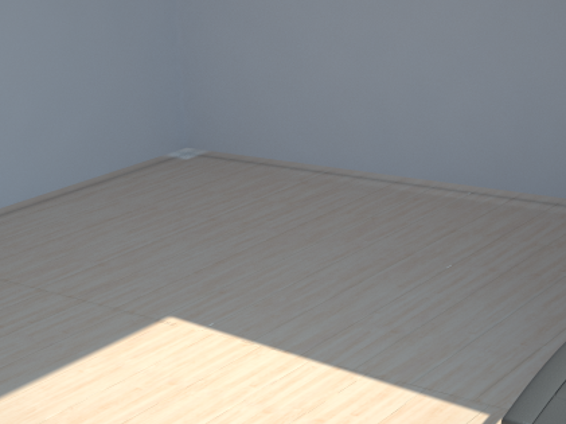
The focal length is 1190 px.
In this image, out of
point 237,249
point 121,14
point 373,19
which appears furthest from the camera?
point 121,14

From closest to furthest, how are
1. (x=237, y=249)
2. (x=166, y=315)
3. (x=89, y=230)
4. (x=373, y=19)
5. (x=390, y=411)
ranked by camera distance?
1. (x=390, y=411)
2. (x=166, y=315)
3. (x=237, y=249)
4. (x=89, y=230)
5. (x=373, y=19)

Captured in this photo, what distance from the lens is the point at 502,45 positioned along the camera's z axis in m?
6.32

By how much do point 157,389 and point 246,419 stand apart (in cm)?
43

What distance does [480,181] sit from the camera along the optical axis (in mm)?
6619

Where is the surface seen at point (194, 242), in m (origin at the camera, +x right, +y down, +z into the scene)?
(-0.45, 0.16, 6.06)

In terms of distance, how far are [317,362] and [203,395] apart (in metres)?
0.48

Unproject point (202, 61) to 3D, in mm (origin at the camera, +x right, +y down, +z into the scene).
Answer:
(-521, -971, 7636)

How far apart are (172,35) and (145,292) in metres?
2.72

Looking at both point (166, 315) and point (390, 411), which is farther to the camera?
point (166, 315)

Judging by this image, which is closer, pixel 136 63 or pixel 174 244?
pixel 174 244

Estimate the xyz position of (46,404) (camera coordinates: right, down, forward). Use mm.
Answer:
(-853, 691, 4336)

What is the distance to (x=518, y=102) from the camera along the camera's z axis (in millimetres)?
6352

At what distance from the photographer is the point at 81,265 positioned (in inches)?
229

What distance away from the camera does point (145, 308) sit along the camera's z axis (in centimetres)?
520

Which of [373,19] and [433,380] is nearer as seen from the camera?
[433,380]

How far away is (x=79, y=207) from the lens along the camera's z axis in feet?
22.3

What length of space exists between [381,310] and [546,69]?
6.21 ft

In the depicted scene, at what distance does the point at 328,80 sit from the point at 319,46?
8.2 inches

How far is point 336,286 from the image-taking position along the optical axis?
536 cm

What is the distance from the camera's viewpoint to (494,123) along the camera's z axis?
21.2 ft

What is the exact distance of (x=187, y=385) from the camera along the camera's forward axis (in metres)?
4.43

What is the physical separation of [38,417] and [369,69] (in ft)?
11.0
